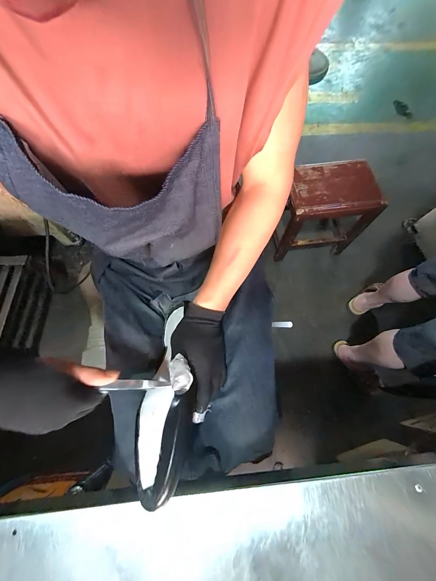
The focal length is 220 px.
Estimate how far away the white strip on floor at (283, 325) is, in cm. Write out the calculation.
Opposite edges: (271, 324), (293, 324)
True size: about 4.4 cm
Size in pixels = 293 - 271 = 22 px
Distance = focal length * true size / size in pixels = 220 * 4.4 / 22 = 44.0 cm
